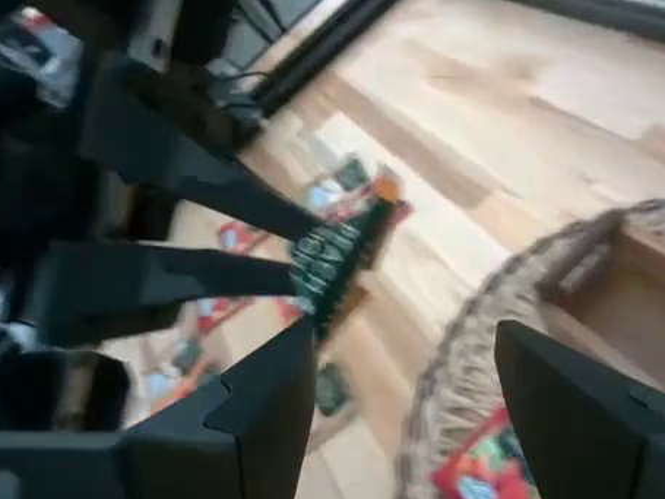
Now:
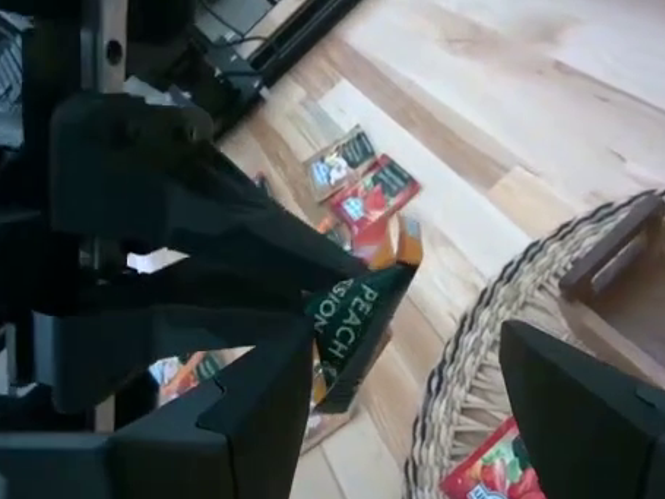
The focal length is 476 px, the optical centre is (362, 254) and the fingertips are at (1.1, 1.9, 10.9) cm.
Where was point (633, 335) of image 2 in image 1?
[602, 332]
